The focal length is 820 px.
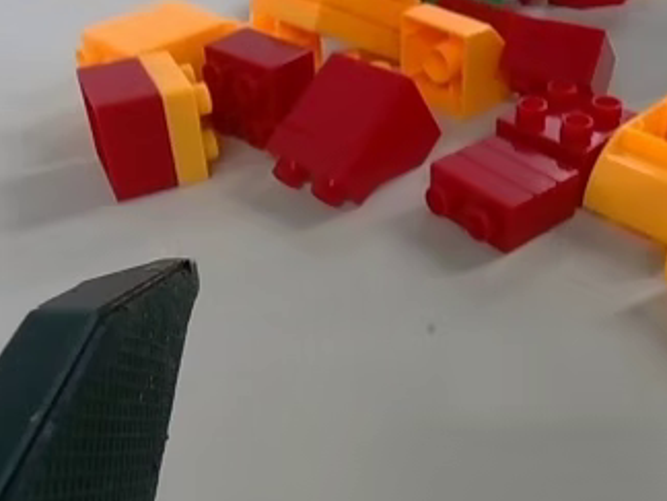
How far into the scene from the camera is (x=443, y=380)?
0.184 meters

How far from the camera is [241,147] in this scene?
27.5cm

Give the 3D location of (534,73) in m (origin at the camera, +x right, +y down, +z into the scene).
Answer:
(0.067, -0.059, 0.264)

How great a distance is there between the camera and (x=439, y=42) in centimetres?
27.5

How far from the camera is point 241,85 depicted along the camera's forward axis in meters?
0.260

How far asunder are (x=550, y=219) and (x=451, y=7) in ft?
0.374

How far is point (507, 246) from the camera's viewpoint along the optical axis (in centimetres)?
21.6

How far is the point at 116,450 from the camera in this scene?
3.08 inches

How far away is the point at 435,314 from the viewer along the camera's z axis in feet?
0.663

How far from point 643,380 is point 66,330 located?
0.458ft

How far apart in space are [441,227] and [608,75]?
9.5 centimetres

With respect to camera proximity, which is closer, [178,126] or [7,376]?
[7,376]

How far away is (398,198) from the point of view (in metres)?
0.245

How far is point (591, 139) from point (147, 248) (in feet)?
0.428

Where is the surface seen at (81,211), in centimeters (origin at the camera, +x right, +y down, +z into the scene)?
(-7.5, -1.2, 25.3)

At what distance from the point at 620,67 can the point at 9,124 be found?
230 mm

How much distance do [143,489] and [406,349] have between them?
0.113 metres

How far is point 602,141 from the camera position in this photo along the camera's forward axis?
226 millimetres

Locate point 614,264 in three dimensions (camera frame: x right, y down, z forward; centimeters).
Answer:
(7.5, 0.4, 21.1)

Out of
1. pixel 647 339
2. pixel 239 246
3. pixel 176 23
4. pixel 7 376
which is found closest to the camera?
pixel 7 376

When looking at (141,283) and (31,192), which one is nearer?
(141,283)

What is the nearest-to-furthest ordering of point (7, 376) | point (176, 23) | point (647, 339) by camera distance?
point (7, 376), point (647, 339), point (176, 23)

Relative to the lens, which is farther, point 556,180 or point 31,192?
point 31,192
